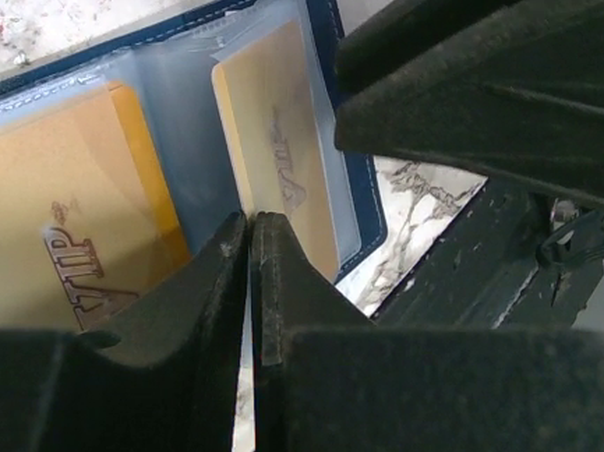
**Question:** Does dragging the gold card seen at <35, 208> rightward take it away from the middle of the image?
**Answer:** No

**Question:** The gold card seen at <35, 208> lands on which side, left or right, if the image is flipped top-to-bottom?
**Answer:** Left

